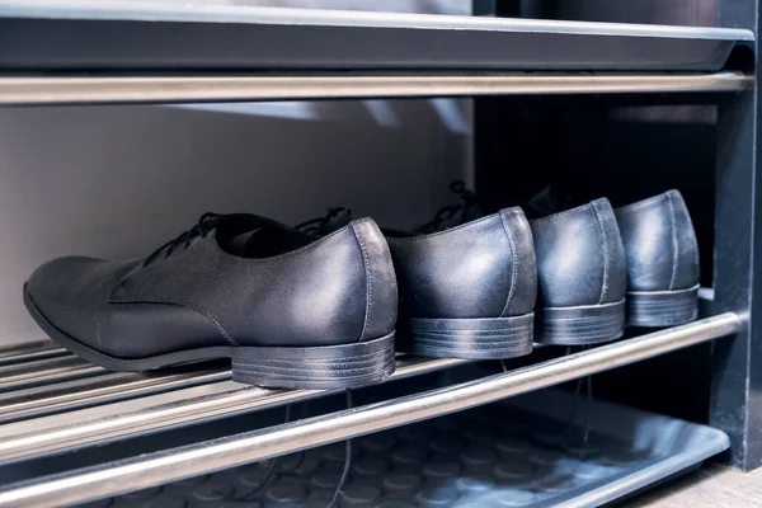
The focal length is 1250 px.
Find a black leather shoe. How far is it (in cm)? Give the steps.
Position in the image: (233, 302)
Edges: (24, 300), (395, 305)
Size in the image = √((395 − 24)² + (305 − 300)²) = 371 px
True size ≈ 27.6 cm
Depth = focal length × true size / size in the image = 1250 × 27.6 / 371 = 93.0 cm
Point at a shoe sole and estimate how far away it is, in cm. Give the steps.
Position in the image: (255, 361)
Edges: (37, 323), (393, 371)
Size in the image = √((393 − 37)² + (371 − 323)²) = 359 px
True size ≈ 25.9 cm
Depth = focal length × true size / size in the image = 1250 × 25.9 / 359 = 90.2 cm
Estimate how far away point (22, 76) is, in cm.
77.2
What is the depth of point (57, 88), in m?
0.780
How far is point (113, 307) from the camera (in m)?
0.968
